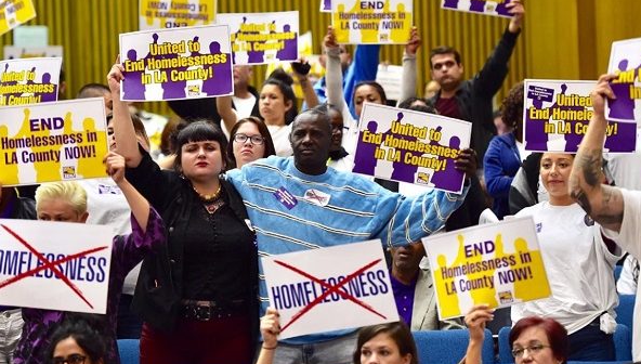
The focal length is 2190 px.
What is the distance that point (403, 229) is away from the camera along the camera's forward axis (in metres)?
8.42

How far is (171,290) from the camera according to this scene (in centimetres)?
808

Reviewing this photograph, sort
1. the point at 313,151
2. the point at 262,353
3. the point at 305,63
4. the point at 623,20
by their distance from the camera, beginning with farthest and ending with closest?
the point at 623,20, the point at 305,63, the point at 313,151, the point at 262,353

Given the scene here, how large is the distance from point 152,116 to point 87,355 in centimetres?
922

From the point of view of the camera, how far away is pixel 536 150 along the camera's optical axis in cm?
937

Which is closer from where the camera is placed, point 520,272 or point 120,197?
point 520,272

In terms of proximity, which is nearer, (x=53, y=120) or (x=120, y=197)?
(x=53, y=120)

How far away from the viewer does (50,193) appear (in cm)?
797

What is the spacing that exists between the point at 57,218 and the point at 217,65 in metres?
1.73

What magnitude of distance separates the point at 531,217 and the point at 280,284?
960mm

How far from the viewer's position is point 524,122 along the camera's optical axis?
9.37 meters

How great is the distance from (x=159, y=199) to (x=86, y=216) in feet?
1.56

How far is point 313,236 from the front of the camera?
8255 millimetres

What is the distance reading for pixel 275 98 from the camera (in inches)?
477

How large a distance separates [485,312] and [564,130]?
2.06 meters

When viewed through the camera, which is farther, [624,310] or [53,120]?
[624,310]

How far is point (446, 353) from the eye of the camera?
29.4 feet

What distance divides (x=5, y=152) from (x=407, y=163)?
1.62 meters

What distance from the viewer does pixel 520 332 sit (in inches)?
297

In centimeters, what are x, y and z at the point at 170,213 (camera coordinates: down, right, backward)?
(12, -57, -834)

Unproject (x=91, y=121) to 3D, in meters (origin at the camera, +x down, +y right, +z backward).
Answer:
(-0.23, -0.87, -8.28)

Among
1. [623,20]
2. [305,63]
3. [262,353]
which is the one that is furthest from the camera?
[623,20]

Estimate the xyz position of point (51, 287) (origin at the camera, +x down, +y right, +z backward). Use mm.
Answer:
(364, -928, -7530)
